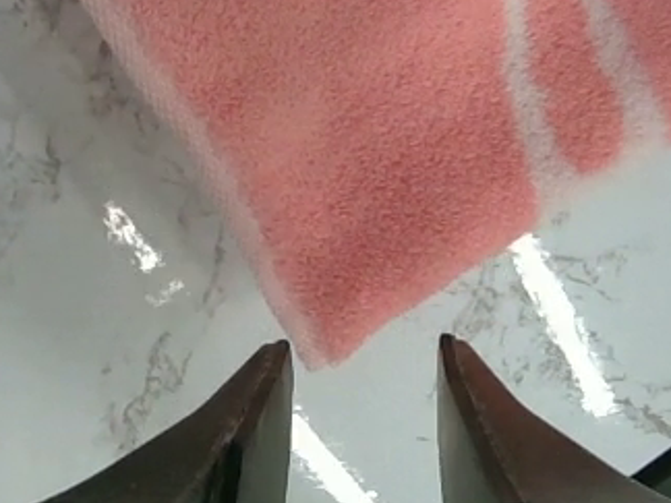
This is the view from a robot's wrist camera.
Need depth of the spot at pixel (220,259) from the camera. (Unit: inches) About 8.0 in from the camera.
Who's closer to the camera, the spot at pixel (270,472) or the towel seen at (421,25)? The spot at pixel (270,472) is closer.
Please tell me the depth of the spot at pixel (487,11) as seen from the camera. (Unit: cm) 17.3 cm.
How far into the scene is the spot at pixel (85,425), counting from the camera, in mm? The depth is 213 mm.
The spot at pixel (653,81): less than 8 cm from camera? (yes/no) no
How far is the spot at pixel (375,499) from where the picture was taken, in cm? It's roughly 26.1 cm from the lens.
